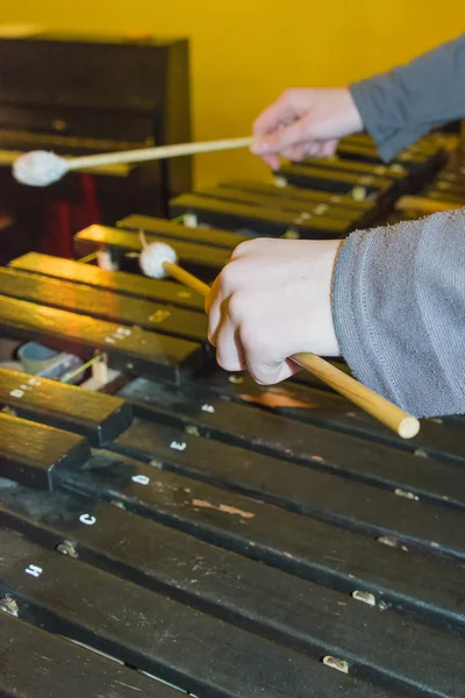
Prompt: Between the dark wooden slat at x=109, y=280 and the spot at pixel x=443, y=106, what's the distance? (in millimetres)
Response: 405 mm.

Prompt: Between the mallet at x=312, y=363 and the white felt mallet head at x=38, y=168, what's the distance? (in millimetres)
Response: 484 mm.

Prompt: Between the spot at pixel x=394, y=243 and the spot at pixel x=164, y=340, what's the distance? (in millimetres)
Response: 297 mm.

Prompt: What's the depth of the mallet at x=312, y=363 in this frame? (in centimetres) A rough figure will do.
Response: 84 cm.

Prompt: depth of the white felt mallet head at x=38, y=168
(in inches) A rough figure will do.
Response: 48 in.

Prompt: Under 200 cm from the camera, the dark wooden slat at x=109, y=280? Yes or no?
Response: Yes.

